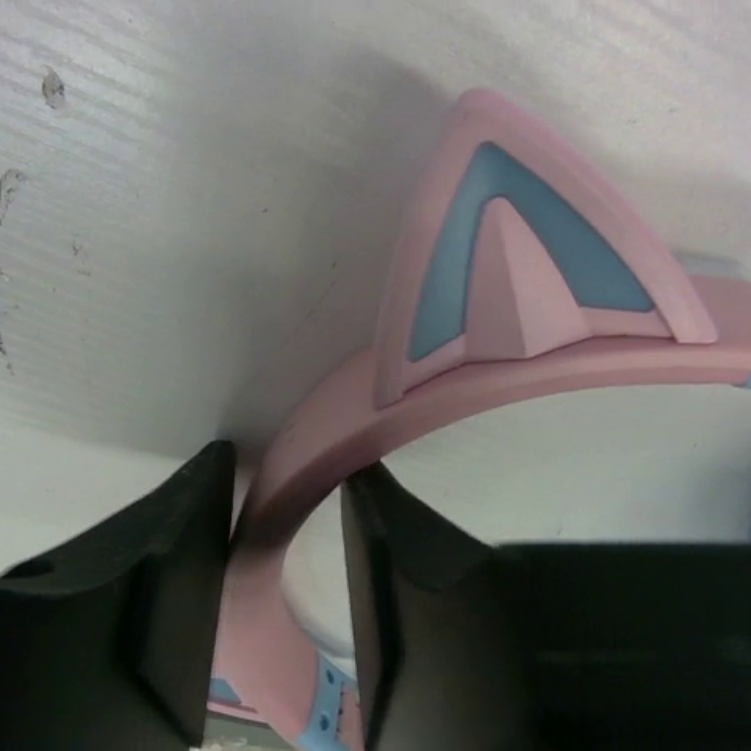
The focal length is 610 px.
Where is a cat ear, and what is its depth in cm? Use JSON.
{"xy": [512, 266], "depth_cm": 8.9}
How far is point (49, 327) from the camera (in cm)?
12.8
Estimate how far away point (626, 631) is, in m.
0.032
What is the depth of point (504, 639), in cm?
3.5
